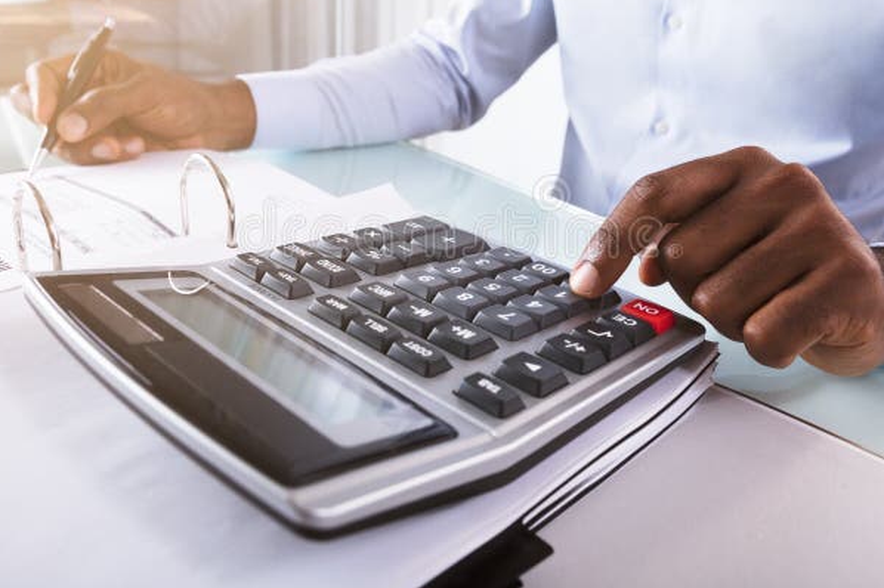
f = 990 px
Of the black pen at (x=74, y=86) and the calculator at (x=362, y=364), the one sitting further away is the black pen.
